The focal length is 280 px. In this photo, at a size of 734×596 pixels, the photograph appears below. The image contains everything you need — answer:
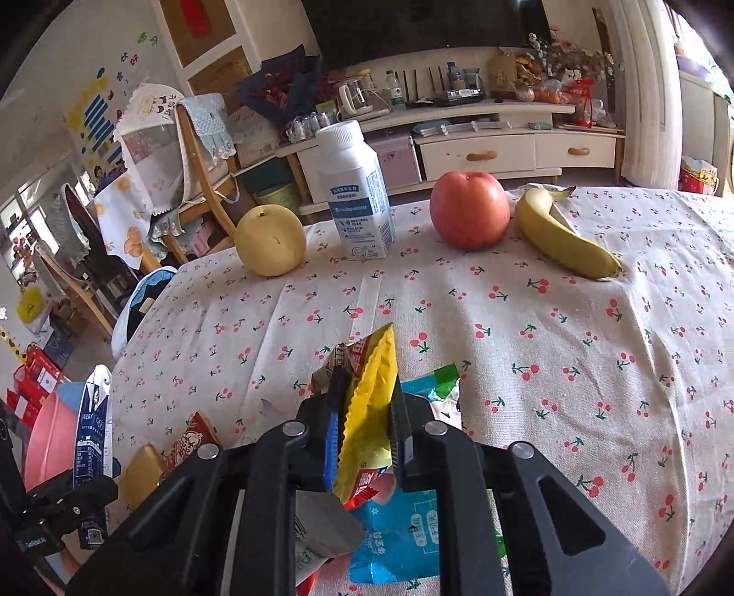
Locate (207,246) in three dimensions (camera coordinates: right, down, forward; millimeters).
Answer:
(-1060, -376, 1615)

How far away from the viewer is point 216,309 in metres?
0.302

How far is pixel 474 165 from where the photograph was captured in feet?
3.621

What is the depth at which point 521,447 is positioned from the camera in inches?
2.51

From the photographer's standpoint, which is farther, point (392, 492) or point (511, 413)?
point (511, 413)

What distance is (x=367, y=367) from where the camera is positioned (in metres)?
0.101

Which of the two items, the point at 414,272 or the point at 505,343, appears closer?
the point at 505,343

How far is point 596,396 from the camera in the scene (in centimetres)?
12.4

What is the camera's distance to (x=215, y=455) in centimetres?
6.2

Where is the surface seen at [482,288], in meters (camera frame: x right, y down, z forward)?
(0.091, -0.012, 0.214)

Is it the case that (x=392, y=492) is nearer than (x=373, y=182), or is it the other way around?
(x=392, y=492)

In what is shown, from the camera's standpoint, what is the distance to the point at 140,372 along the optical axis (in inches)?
10.26

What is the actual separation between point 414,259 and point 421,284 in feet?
0.125

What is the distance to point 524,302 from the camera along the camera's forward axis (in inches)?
7.50

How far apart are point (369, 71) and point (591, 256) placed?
1425 mm

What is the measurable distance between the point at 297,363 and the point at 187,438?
10.6 centimetres

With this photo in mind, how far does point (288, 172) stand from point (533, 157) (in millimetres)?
1204

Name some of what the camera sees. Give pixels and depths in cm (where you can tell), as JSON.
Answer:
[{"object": "blue packet", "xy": [398, 536], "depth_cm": 9.5}, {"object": "pink bin", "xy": [48, 439]}, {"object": "banana", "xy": [563, 237], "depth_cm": 19.0}, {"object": "yellow snack wrapper", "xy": [372, 399], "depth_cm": 9.6}, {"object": "cherry-print tablecloth", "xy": [551, 347], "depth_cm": 15.9}, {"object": "red wrapper", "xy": [191, 442]}]
